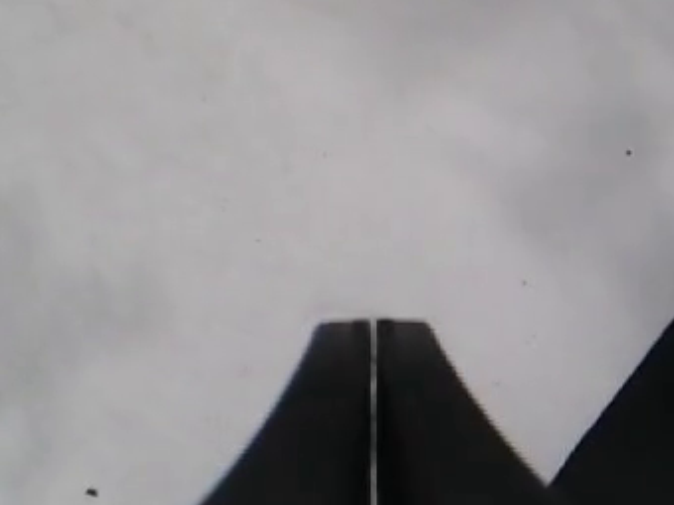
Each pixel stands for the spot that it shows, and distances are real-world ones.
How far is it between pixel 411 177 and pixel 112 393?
163 millimetres

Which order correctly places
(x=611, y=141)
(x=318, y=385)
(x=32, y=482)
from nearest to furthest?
(x=318, y=385), (x=32, y=482), (x=611, y=141)

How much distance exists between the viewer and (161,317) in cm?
38.7

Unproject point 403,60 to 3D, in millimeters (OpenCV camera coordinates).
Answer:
(32, -94, 469)

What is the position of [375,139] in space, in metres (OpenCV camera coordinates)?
(0.018, -0.052, 0.448)

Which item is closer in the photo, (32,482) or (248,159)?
(32,482)

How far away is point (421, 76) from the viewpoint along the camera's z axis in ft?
1.542

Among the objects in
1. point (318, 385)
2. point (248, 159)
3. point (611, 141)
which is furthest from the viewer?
point (611, 141)

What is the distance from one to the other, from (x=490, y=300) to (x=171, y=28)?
18.7cm

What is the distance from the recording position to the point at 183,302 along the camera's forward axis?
15.43 inches

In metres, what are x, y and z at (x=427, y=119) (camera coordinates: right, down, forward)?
(0.043, -0.063, 0.462)

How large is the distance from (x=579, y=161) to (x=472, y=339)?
118mm

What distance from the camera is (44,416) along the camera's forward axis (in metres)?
0.361

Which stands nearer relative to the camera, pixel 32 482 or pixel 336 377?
pixel 336 377

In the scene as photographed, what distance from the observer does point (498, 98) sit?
0.482m

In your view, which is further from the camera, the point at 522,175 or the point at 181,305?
the point at 522,175

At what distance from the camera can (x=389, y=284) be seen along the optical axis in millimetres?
427

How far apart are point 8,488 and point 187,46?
19.3cm

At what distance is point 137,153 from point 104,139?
0.015 meters

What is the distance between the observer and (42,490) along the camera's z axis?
353 mm

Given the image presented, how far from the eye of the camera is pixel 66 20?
0.412 meters

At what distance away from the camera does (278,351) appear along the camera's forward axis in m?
0.399

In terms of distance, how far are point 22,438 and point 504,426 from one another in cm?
19.2
